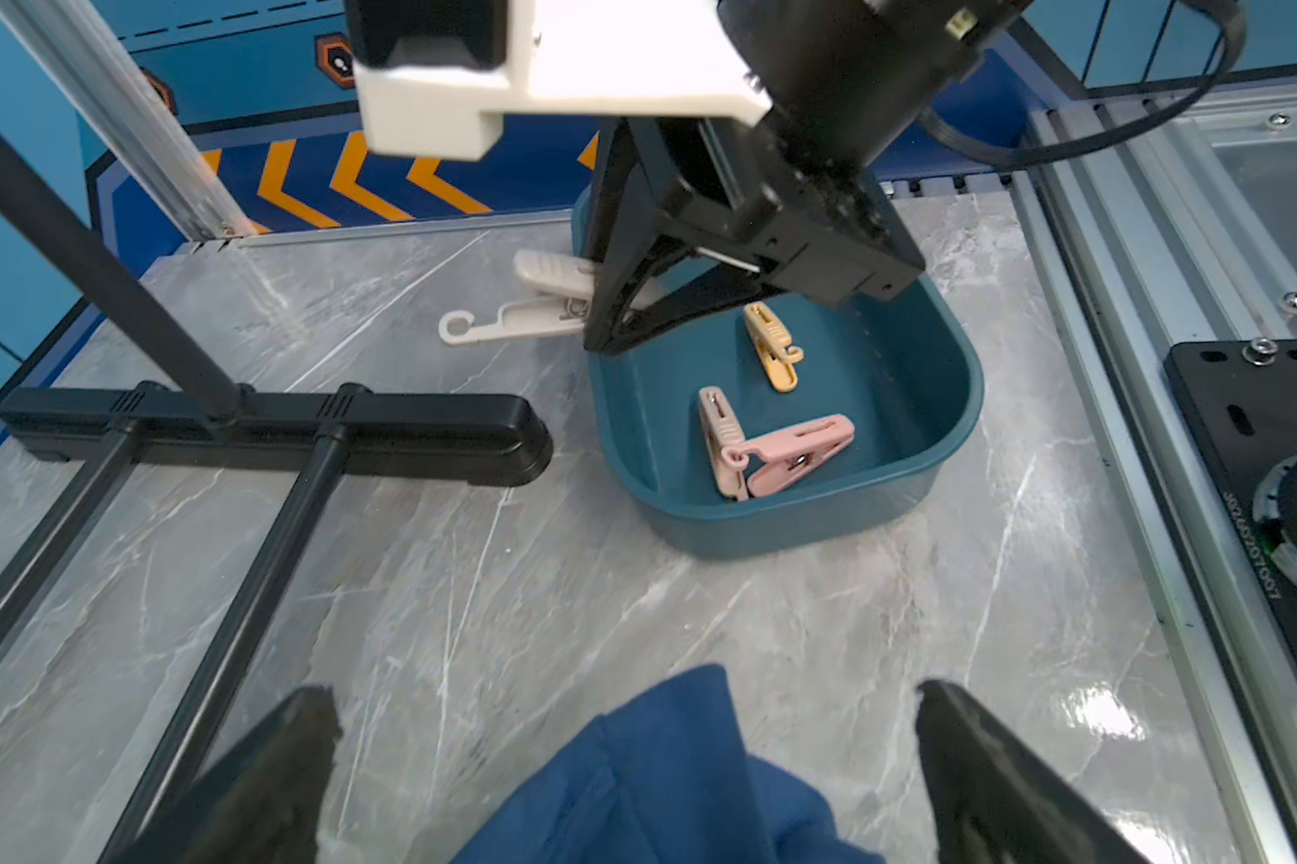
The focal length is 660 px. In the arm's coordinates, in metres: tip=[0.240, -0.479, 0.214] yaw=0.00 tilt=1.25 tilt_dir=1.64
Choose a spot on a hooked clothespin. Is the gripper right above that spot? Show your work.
Hooked clothespin: pixel (778, 352)
Where the gripper would land: (697, 826)
Gap right in the image: about 0.047 m
Gap up in the image: about 0.221 m
Image right, in the arm's axes = (cos(yaw), sin(yaw)) = (cos(0.00), sin(0.00)) = (1.000, 0.000)
Image up, in the arm's axes = (-sin(yaw), cos(yaw)) = (0.000, 1.000)
Move = gap right * image right + gap up * image up = 0.047 * (1.000, 0.000) + 0.221 * (0.000, 1.000) = (0.047, 0.221) m
Target = tip + move = (0.240, -0.479) + (0.047, 0.221) = (0.287, -0.258) m
Distance to move = sqrt(0.047^2 + 0.221^2) = 0.226 m
Lined up (within 0.02 m)? 0.226 >= 0.02, so no
